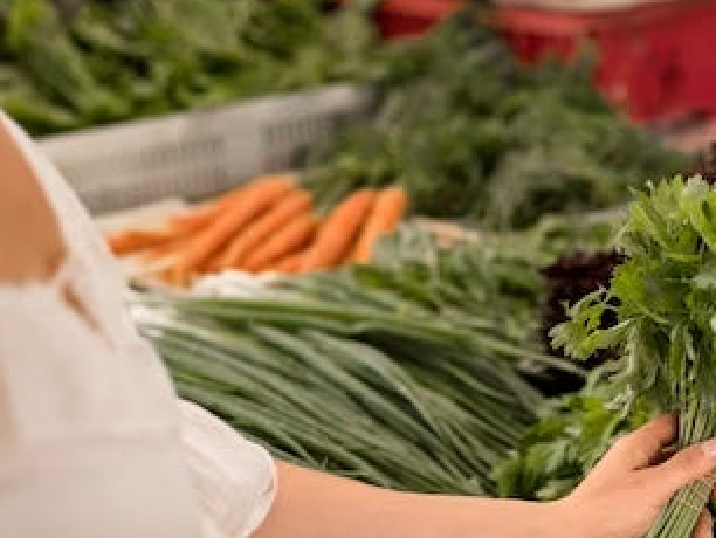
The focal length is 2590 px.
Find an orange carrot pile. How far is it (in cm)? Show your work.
Location: (265, 232)
Edge pixels: (111, 249), (403, 216)
Size in the image = sqrt((403 - 111)^2 + (249 - 216)^2) = 294 px
Real size: about 33.5 cm
Depth = focal length * real size / size in the image = 2590 * 33.5 / 294 = 295.1 cm
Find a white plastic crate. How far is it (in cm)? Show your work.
Location: (202, 146)
Edge pixels: (66, 176), (370, 108)
Size in the image = sqrt((370 - 66)^2 + (176 - 108)^2) = 312 px
Real size: about 38.7 cm
Depth = focal length * real size / size in the image = 2590 * 38.7 / 312 = 321.3 cm
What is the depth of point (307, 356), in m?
2.32
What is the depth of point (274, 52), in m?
3.49
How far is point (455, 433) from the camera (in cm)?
231.3
